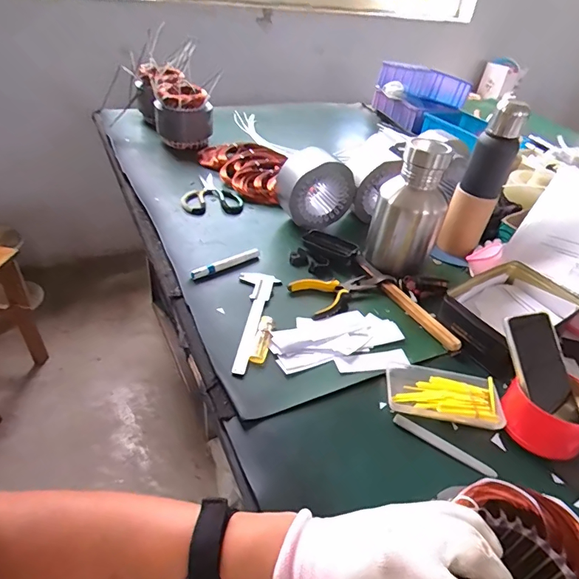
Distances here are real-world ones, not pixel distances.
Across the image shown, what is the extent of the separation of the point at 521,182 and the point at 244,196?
2.162 feet

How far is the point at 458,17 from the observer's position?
227.9 cm

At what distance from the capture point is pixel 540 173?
3.317 feet

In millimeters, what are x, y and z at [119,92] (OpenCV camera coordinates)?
(-492, -569, 1245)

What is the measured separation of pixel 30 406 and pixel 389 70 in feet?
5.63

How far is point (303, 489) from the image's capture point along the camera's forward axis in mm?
483

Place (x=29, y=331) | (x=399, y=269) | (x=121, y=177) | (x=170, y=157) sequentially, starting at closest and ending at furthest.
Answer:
1. (x=399, y=269)
2. (x=121, y=177)
3. (x=170, y=157)
4. (x=29, y=331)

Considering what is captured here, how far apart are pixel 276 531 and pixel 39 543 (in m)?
0.17

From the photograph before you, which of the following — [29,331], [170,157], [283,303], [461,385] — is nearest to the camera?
[461,385]

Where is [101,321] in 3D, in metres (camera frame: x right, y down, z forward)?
(-0.723, 0.124, 1.656)

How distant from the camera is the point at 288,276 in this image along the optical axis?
79.9 cm

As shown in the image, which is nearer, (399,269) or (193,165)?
(399,269)

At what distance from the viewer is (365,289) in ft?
2.51

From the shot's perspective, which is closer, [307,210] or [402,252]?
[402,252]

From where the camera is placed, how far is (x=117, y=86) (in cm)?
120.1

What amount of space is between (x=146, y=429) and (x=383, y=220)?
0.99 m

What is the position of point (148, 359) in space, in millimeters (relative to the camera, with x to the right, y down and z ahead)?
(-516, 254, 1569)

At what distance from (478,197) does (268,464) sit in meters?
0.66

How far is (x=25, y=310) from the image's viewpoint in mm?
1389

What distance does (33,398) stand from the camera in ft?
4.80

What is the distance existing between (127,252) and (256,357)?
1.47 m

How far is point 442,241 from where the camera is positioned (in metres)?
0.91
